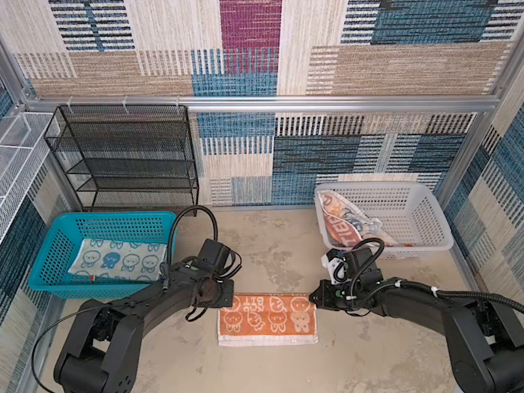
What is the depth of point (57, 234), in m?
1.051
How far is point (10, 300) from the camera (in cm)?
89.9
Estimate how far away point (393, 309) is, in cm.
68.0
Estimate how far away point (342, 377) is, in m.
0.877
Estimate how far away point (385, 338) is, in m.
0.931
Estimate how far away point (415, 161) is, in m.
1.142
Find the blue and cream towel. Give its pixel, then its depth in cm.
(104, 258), 108.8 cm
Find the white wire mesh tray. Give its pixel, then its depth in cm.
(7, 174), 83.0 cm
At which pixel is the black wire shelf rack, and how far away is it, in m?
(115, 157), 1.115 m
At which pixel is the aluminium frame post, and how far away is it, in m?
(448, 194), 1.203 m
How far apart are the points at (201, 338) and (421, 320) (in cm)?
53.0
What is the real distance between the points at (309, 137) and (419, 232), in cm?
43.7
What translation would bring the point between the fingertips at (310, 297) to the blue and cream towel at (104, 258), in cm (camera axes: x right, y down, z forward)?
-57.8, -9.7, 12.2
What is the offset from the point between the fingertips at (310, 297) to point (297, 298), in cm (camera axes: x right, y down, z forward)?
-3.2, 0.3, 0.1
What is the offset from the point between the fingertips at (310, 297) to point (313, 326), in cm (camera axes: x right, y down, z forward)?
0.7, 7.1, -0.9
